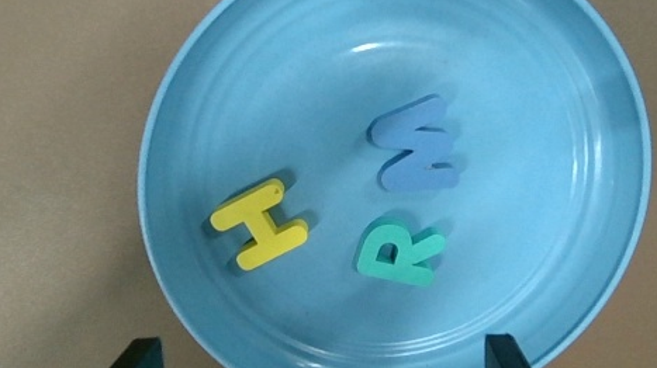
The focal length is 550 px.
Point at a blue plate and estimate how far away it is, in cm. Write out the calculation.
Pixel: (363, 24)
Edge pixels: (165, 294), (622, 51)
Apparent size = √((622 - 165)² + (294 - 51)²) = 518 px
Actual size ≈ 19.3 cm
Depth = focal length · actual size / apparent size = 550 · 19.3 / 518 = 20.5 cm
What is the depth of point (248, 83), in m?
0.208
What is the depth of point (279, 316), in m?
0.234
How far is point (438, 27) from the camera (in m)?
0.210
